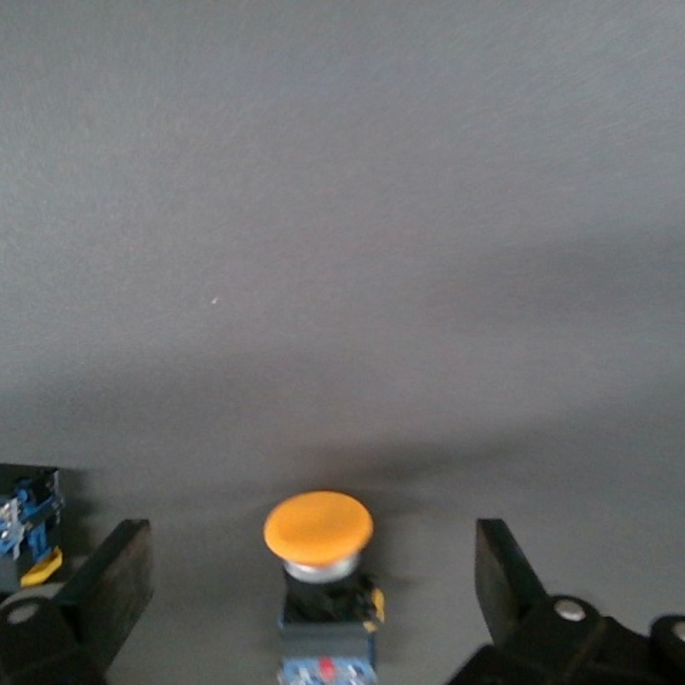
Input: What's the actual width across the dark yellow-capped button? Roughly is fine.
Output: 4 centimeters
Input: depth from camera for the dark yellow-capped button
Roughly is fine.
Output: 21 centimeters
